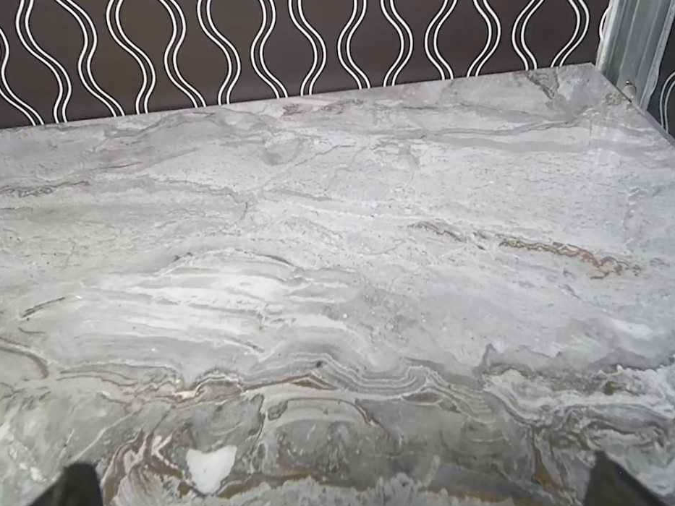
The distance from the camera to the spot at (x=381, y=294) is 0.266 meters.
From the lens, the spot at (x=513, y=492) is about 0.193 meters away.
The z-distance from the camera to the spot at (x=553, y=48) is 0.450 meters.
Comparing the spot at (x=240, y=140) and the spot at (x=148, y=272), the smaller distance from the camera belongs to the spot at (x=148, y=272).
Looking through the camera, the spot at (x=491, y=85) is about 0.415 meters away.
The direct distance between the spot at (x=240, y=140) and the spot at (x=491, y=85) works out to 0.222 meters.
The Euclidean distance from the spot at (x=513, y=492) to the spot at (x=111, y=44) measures 0.461 meters.
